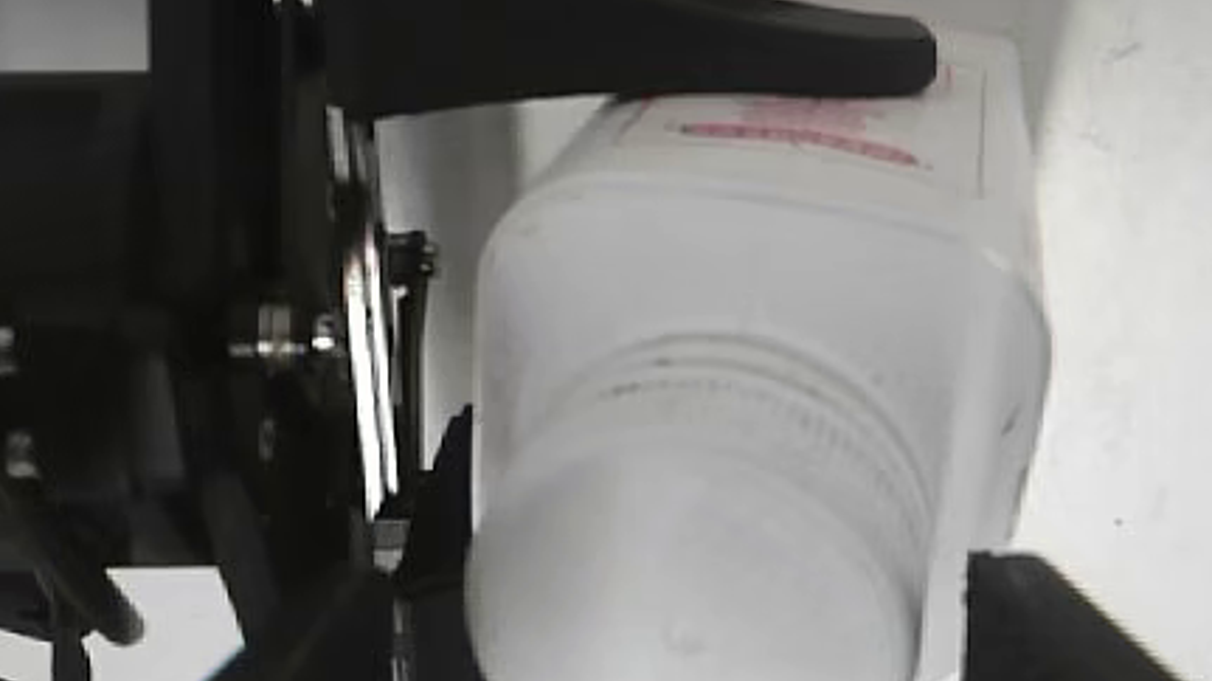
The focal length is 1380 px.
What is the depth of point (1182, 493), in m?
0.238
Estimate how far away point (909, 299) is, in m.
0.133
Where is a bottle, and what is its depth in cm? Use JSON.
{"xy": [763, 333], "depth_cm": 13.1}
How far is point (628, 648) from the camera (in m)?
0.121
